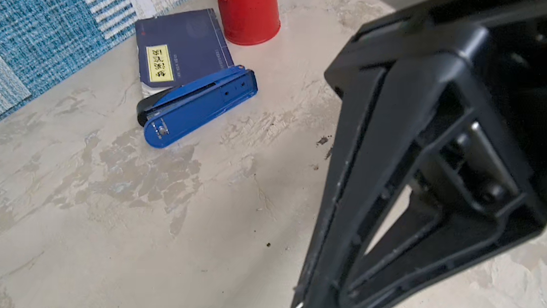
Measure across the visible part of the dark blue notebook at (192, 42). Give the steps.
Actual size ≈ 12.9 cm
Endpoints: (139, 58), (223, 34)
Size in pixels = sqrt((223 - 139)^2 + (58 - 34)^2) = 87 px
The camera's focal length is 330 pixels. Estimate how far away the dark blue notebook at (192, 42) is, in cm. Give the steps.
Depth = focal length * actual size / size in pixels = 330 * 12.9 / 87 = 48.9 cm
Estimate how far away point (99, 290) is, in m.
0.31
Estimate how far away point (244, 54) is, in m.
0.50
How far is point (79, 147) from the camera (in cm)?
42.2
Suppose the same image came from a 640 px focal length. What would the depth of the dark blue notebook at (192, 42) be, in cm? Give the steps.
Depth = focal length * actual size / size in pixels = 640 * 12.9 / 87 = 94.9 cm
